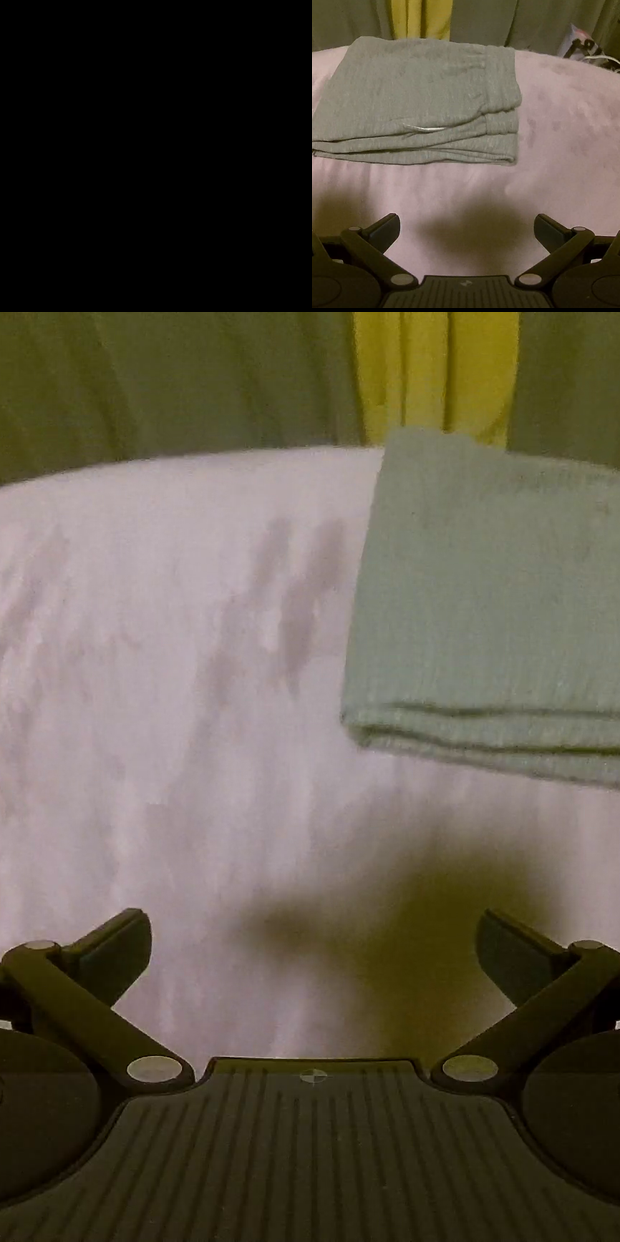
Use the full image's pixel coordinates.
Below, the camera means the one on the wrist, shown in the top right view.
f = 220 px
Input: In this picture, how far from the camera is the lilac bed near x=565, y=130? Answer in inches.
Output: 15.4
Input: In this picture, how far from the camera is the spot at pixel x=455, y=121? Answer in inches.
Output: 11.8
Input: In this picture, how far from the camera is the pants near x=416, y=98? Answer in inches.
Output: 12.8
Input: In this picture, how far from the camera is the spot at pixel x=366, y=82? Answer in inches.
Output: 13.5
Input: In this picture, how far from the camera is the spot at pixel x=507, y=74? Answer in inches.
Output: 12.8
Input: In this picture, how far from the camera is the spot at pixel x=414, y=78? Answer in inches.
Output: 14.0
